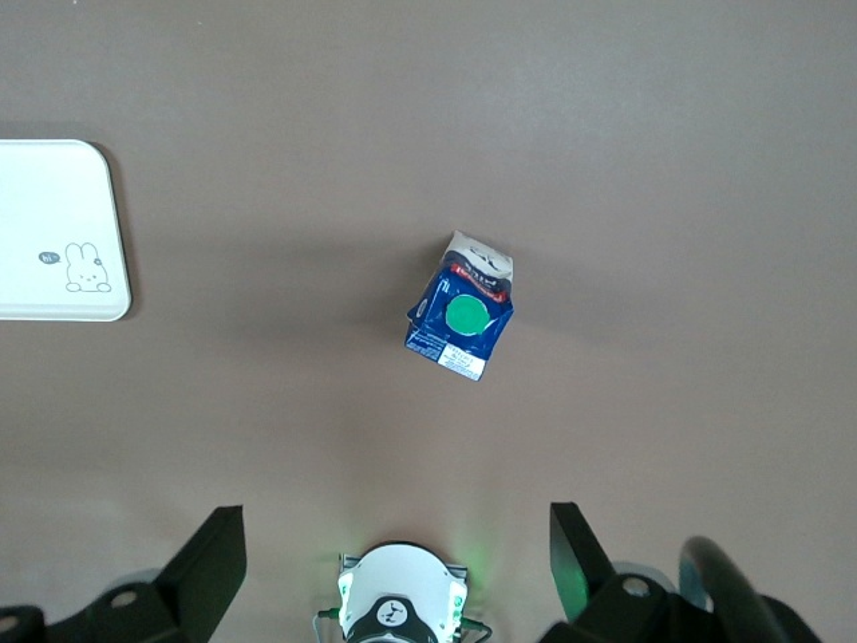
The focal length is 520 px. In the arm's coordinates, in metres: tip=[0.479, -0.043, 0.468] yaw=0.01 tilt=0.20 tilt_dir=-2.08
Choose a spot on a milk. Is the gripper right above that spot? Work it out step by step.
Milk: at (461, 322)
Where the gripper would land: (448, 299)
Error right in the picture ~ 0.011 m
Error up in the picture ~ -0.017 m
Picture right, in the arm's axes = (cos(yaw), sin(yaw)) = (cos(0.01), sin(0.01)) = (1.000, 0.010)
Picture up, in the arm's axes = (-sin(yaw), cos(yaw)) = (-0.010, 1.000)
Move = error right * picture right + error up * picture up = 0.011 * (1.000, 0.010) + (-0.017) * (-0.010, 1.000) = (0.011, -0.017) m
New position = tip + move = (0.479, -0.043) + (0.011, -0.017) = (0.490, -0.060) m
Length of the move = sqrt(0.011**2 + (-0.017)**2) = 0.02025 m
Lined up (within 0.02 m)? 0.02025 >= 0.02, so no
